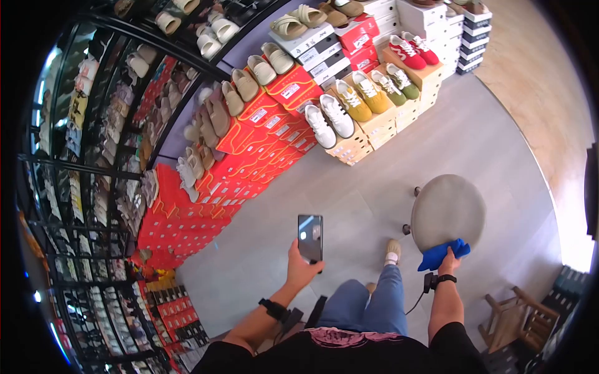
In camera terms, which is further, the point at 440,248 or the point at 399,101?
the point at 399,101

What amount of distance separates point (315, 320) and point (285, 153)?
3.261 ft

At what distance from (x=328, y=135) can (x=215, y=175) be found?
2.254 feet

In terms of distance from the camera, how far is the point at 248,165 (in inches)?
44.33

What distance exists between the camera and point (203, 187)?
1077 mm

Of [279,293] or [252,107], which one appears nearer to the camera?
[279,293]

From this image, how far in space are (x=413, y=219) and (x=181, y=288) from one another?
269.5 cm

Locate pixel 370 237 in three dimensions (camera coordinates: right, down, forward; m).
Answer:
(0.373, 0.274, 1.083)

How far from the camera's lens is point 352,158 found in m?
1.091

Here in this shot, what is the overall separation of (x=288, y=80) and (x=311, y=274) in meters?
0.719

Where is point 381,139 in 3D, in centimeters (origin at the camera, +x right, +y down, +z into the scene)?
(43.4, -31.0, 104.6)

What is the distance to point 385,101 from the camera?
0.705 m

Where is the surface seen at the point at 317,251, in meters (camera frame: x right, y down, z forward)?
(0.025, 0.160, 0.494)

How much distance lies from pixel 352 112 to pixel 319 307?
2.545 feet

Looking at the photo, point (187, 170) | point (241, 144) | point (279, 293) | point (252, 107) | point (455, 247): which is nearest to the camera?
point (279, 293)

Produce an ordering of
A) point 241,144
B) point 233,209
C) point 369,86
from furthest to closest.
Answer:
point 233,209 > point 241,144 > point 369,86

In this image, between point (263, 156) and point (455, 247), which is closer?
point (455, 247)

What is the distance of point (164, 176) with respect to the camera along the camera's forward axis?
39.50 inches

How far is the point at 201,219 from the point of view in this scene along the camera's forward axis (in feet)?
4.486

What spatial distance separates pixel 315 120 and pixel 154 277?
9.365 ft

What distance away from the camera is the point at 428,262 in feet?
1.766

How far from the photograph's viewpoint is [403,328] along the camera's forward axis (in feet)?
1.337

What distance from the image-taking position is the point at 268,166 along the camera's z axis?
4.118 ft
